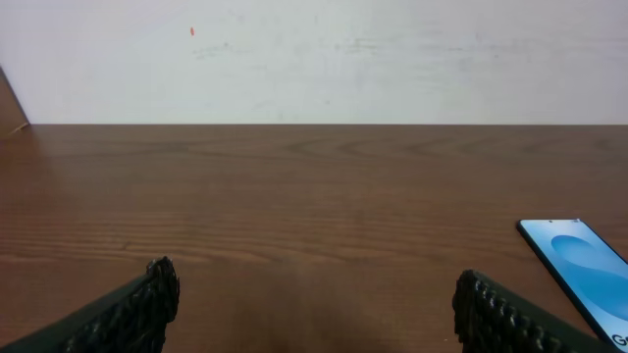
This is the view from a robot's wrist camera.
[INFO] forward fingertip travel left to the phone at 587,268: 16.6 cm
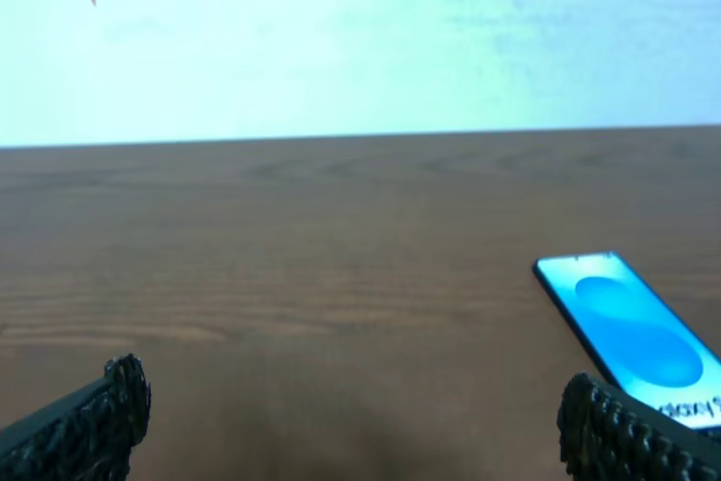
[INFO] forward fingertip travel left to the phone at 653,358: 15.3 cm
